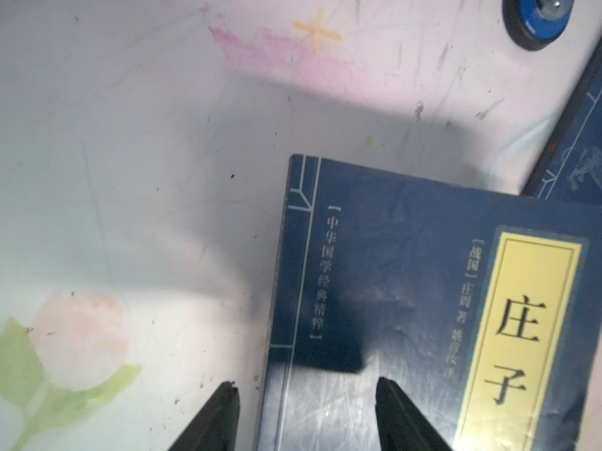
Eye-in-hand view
(1) How far does the camera sit from the cover at (404, 273)?
a. 10 cm b. 21 cm
Solution: a. 10 cm
(2) Estimate, in the real 3D scene, the distance from the surface at (56, 185) to the cover at (404, 273).
a. 7 cm b. 15 cm c. 58 cm d. 29 cm
Solution: b. 15 cm
(3) Estimate depth: the surface at (565, 221).
a. 20 cm b. 10 cm
Solution: b. 10 cm
(4) Judging by depth only, is the surface at (593, 161) nearer to the viewer than the surface at (435, 416)?
a. Yes b. No
Solution: b. No
